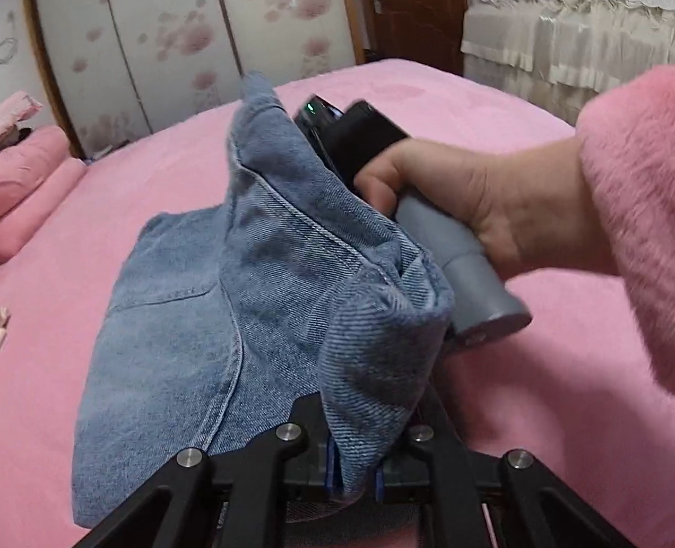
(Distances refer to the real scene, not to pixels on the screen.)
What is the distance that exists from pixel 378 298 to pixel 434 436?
4.4 centimetres

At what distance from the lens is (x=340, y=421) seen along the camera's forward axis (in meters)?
0.08

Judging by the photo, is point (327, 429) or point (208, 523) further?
point (327, 429)

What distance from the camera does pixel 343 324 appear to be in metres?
0.07

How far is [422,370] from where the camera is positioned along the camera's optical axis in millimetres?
73

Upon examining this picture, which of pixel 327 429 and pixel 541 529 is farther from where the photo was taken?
pixel 327 429

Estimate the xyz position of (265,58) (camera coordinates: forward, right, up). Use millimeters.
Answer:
(1820, -511, 1456)

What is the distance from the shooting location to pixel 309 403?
3.79 inches

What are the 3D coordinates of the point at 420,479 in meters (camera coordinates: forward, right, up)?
(0.066, 0.019, -0.050)

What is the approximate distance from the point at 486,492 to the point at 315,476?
0.139 ft

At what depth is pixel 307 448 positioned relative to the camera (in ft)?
0.25

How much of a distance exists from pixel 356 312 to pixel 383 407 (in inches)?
1.02

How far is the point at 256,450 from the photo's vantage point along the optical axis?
0.07 m

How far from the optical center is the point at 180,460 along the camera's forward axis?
0.07 m

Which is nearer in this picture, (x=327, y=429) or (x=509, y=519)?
(x=509, y=519)

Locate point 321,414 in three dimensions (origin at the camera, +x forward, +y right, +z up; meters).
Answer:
(0.090, -0.005, -0.041)

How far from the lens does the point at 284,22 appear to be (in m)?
1.69

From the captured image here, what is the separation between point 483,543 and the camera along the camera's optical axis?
1.54 inches

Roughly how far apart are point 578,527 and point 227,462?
0.09 m

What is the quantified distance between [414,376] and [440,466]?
23 millimetres
